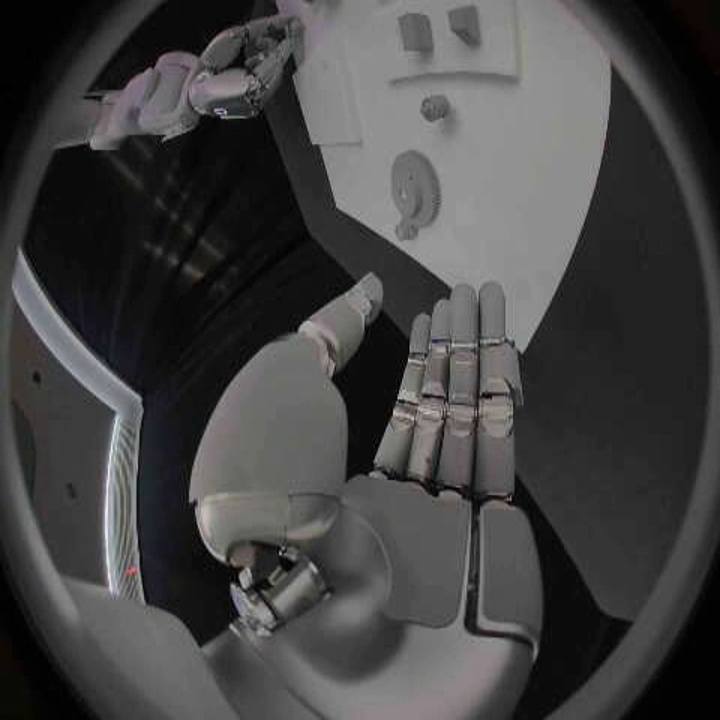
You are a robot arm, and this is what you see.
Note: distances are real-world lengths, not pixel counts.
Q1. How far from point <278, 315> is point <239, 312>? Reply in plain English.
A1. A string stretched from point <239, 312> to point <278, 315> would measure 29.3 cm.

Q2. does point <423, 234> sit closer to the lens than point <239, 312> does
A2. Yes.

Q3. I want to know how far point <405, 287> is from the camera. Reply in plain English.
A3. The distance between the lens and point <405, 287> is 32.4 cm.

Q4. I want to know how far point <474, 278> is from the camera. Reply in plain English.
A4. The camera sees point <474, 278> at a depth of 16.7 cm.

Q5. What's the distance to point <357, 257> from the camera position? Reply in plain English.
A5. Measured from the camera, point <357, 257> is 44.9 cm away.

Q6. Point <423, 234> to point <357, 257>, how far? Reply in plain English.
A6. From point <423, 234> to point <357, 257> it is 27.4 cm.

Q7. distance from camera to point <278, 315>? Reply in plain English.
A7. Point <278, 315> is at a depth of 106.5 cm.

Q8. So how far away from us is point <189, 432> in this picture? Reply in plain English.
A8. Point <189, 432> lies at roughly 90.4 cm from the camera.

